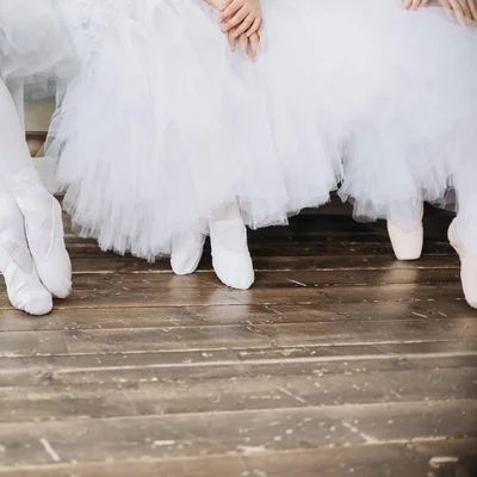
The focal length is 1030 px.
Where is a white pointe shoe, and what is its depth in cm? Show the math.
Pixel: (44, 233)
Opposite edges: (26, 172), (63, 297)
Apparent span = √((63 − 26)² + (297 − 172)²) = 130 px
True span ≈ 23.6 cm
Depth = focal length × true span / apparent span = 1030 × 23.6 / 130 = 187.0 cm
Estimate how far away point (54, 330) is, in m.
1.752
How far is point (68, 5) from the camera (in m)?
1.915
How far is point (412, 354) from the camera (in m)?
1.713
